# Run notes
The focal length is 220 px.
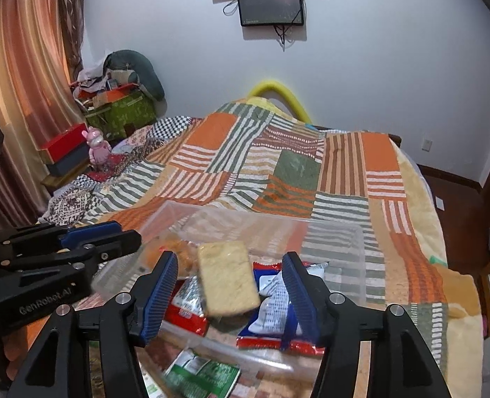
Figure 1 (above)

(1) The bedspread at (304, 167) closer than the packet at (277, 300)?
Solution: No
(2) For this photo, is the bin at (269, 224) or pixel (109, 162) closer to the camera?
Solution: The bin at (269, 224)
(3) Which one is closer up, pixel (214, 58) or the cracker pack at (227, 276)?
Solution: The cracker pack at (227, 276)
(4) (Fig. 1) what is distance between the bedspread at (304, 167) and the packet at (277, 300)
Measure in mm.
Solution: 394 mm
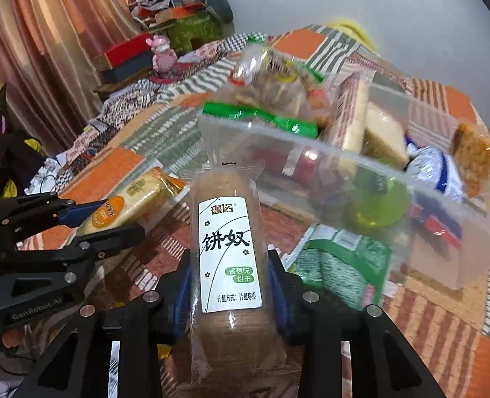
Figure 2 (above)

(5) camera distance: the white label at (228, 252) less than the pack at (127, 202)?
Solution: Yes
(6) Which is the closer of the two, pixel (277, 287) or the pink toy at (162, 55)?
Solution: Pixel (277, 287)
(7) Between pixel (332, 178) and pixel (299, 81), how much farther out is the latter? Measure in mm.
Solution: 27 mm
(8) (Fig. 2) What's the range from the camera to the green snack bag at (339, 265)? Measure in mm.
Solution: 113 mm
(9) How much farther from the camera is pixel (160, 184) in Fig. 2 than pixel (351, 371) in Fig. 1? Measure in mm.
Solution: 100 mm
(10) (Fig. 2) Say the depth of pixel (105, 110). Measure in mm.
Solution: 649 mm
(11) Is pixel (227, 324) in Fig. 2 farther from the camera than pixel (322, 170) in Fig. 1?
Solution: No
